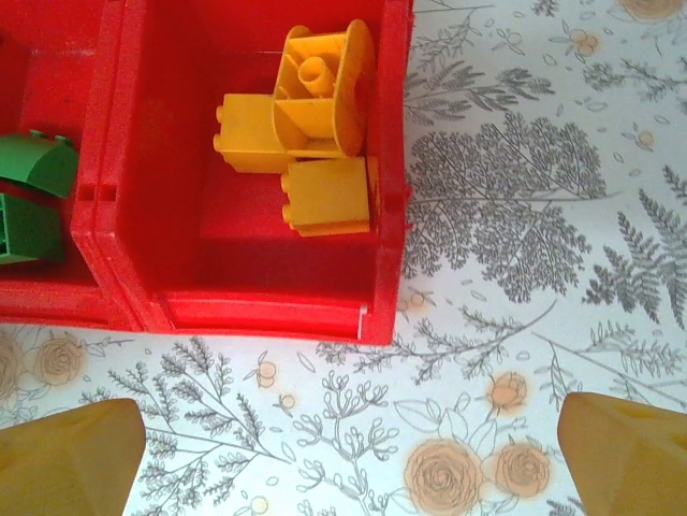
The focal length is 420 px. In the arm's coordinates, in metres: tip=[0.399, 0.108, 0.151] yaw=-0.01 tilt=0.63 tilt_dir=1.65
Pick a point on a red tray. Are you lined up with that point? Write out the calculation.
Red tray: at (258, 312)
Spot straight below the gripper: (366, 370)
Gap right in the picture ≈ -0.048 m
Gap up in the picture ≈ 0.030 m
Picture right, in the arm's axes = (cos(yaw), sin(yaw)) = (cos(-0.01), sin(-0.01)) = (1.000, -0.010)
Picture up, in the arm's axes = (-sin(yaw), cos(yaw)) = (0.010, 1.000)
Move = gap right * picture right + gap up * picture up = -0.048 * (1.000, -0.010) + 0.030 * (0.010, 1.000) = (-0.048, 0.030) m
Goal = tip + move = (0.399, 0.108) + (-0.048, 0.030) = (0.351, 0.138) m
Distance to move = sqrt((-0.048)^2 + 0.030^2) = 0.057 m
Lined up (within 0.02 m)? 0.057 >= 0.02, so no
